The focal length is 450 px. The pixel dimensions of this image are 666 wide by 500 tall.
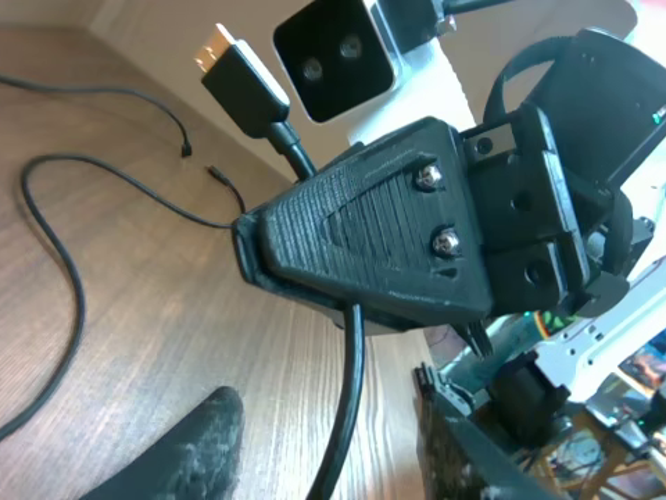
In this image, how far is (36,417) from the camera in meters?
0.266

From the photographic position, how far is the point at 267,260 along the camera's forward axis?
103 millimetres

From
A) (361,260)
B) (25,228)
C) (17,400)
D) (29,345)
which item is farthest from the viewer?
(25,228)

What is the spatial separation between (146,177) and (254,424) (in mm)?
344

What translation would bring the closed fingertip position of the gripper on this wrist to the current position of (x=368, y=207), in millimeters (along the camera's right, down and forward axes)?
(10, -45, 28)

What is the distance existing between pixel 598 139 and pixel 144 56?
2.839ft

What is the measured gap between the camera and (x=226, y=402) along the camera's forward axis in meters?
0.087

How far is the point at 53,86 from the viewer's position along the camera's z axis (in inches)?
22.53

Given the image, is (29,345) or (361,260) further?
(29,345)

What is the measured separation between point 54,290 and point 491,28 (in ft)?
2.701

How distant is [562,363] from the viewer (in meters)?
0.468

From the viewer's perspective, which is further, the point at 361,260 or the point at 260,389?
the point at 260,389

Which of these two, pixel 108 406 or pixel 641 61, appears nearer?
pixel 641 61

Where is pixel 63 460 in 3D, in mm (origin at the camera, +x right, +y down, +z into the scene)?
(-156, 121, 257)

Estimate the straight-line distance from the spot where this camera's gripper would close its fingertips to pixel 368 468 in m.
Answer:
0.382

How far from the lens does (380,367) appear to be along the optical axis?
0.603 m

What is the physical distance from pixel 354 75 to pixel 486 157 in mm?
59

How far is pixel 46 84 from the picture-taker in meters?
0.568

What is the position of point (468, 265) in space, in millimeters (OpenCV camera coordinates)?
(43, 5, 141)

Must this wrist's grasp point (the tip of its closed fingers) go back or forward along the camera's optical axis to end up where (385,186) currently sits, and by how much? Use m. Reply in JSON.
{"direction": "forward", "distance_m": 0.033}

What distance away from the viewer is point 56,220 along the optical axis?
399 millimetres

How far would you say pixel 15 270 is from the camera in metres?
0.333

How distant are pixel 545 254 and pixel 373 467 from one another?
369 mm

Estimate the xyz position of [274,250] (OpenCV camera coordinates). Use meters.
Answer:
(-0.013, 0.000, 0.102)

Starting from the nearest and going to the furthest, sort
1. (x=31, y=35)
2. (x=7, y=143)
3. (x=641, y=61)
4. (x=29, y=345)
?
(x=641, y=61) → (x=29, y=345) → (x=7, y=143) → (x=31, y=35)

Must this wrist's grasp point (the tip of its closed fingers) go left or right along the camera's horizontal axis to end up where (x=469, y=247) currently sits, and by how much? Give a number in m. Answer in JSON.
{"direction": "right", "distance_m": 0.044}

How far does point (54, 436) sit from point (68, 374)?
0.046m
